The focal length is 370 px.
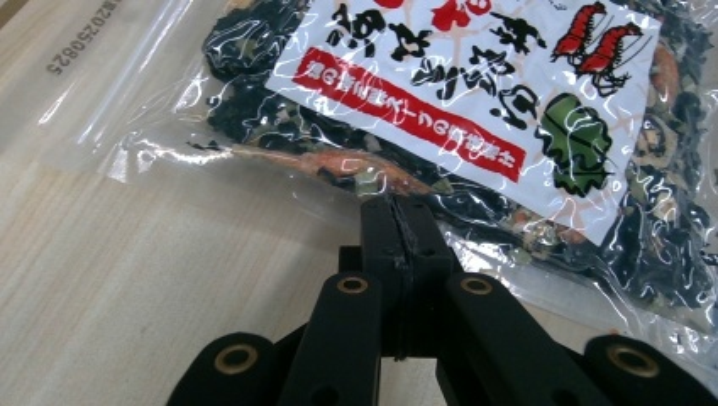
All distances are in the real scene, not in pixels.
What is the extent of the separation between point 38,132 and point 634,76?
20.9cm

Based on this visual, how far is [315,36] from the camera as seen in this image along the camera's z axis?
122 millimetres

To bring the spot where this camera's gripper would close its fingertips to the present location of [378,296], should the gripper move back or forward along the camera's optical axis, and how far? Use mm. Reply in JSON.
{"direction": "back", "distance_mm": 48}

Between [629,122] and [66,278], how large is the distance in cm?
19.0

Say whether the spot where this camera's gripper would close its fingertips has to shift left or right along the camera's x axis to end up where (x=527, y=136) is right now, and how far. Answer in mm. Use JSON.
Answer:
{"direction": "right", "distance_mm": 46}

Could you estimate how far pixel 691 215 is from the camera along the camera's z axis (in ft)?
0.409

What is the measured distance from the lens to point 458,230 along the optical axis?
11.2 cm

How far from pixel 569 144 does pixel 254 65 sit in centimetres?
10.8

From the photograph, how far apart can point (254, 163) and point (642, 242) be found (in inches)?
5.13

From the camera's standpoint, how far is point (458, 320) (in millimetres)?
65

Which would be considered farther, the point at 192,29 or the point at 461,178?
the point at 192,29

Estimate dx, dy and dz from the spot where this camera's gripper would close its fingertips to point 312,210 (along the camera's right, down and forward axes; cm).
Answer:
(-2.5, -0.5, 1.0)

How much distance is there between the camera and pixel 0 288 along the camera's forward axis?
107 millimetres

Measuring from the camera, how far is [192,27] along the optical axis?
137 mm

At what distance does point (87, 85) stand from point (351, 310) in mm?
127

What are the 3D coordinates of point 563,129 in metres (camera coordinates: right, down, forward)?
(0.068, -0.025, 0.123)

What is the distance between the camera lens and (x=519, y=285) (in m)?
0.124

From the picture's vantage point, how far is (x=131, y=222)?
0.379 ft

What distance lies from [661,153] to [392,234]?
0.363ft

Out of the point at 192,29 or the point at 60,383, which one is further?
the point at 192,29

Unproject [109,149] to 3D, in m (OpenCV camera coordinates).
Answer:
(-0.083, -0.018, 0.121)

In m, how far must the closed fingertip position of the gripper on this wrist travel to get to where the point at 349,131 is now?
0.033

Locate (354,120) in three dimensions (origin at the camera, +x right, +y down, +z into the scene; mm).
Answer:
(-1, -26, 116)

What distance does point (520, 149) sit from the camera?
0.119 m
